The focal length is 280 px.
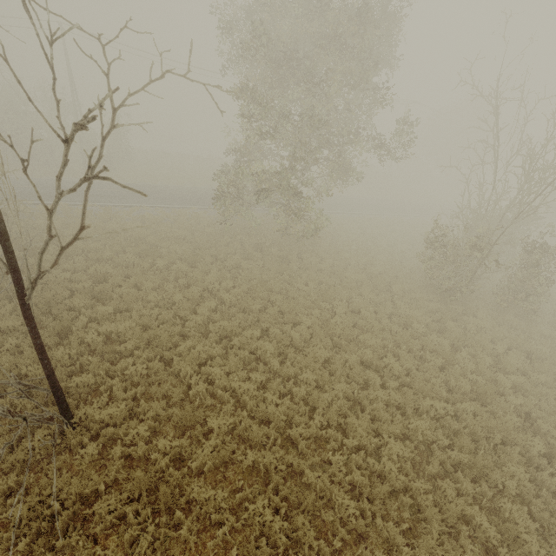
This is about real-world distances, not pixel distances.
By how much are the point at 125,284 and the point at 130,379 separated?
16.1 ft

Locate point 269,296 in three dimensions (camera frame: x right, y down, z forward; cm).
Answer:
(-39, 87, 1299)

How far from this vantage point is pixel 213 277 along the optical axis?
12.7 metres

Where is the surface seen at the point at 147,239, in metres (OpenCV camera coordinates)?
(-7.35, -2.17, 15.63)

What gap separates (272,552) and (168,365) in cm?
549

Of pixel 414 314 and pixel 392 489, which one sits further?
pixel 414 314

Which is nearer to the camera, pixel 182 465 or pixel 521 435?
pixel 182 465

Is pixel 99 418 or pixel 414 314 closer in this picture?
pixel 99 418

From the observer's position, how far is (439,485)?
653 centimetres

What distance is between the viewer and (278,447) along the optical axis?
6.75 meters

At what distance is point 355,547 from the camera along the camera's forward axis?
5539 millimetres

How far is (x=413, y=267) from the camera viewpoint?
687 inches

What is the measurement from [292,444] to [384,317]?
23.9 feet

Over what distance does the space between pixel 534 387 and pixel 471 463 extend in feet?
16.5

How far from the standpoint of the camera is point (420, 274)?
16.8 metres

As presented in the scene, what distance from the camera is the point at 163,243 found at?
1517 cm

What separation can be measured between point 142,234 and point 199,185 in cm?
1534

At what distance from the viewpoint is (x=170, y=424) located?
7.08m

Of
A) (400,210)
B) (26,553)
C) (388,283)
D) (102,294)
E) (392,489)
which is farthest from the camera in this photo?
(400,210)

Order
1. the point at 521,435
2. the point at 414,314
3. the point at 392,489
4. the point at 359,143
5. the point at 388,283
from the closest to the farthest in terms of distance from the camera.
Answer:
1. the point at 392,489
2. the point at 521,435
3. the point at 414,314
4. the point at 359,143
5. the point at 388,283
